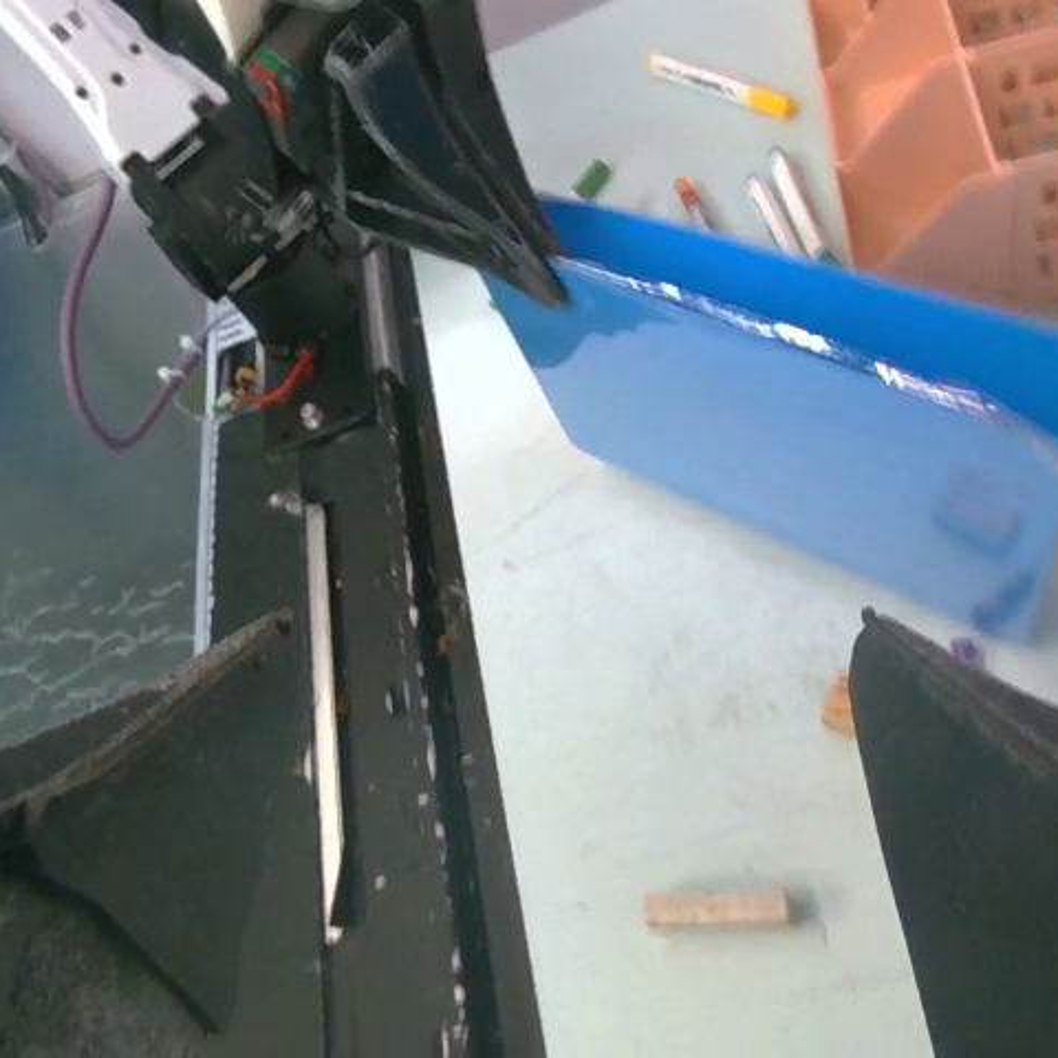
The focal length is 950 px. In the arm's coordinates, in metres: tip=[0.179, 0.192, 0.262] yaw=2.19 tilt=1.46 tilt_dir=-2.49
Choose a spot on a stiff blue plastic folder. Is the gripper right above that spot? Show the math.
Stiff blue plastic folder: at (854, 408)
Where the gripper would land: (760, 914)
Error right in the picture ≈ 0.057 m
Error up in the picture ≈ 0.123 m
Picture right, in the arm's axes = (cos(yaw), sin(yaw)) = (cos(2.19), sin(2.19)) = (-0.580, 0.814)
Picture up, in the arm's axes = (-sin(yaw), cos(yaw)) = (-0.814, -0.580)
Move = error right · picture right + error up · picture up = 0.057 · (-0.580, 0.814) + 0.123 · (-0.814, -0.580) = (-0.133, -0.025) m
Target = tip + move = (0.179, 0.192) + (-0.133, -0.025) = (0.046, 0.167) m
Length of the move = √((-0.133)² + (-0.025)²) = 0.135 m
Lined up (within 0.02 m)? 0.135 ≥ 0.02, so no
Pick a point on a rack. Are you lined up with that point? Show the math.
Rack: at (1048, 203)
Where the gripper would land: (760, 914)
Error right in the picture ≈ 0.157 m
Error up in the picture ≈ 0.269 m
Picture right, in the arm's axes = (cos(yaw), sin(yaw)) = (cos(2.19), sin(2.19)) = (-0.580, 0.814)
Picture up, in the arm's axes = (-sin(yaw), cos(yaw)) = (-0.814, -0.580)
Move = error right · picture right + error up · picture up = 0.157 · (-0.580, 0.814) + 0.269 · (-0.814, -0.580) = (-0.310, -0.028) m
Target = tip + move = (0.179, 0.192) + (-0.310, -0.028) = (-0.131, 0.164) m
Length of the move = √((-0.310)² + (-0.028)²) = 0.311 m
Lined up (within 0.02 m)? 0.311 ≥ 0.02, so no
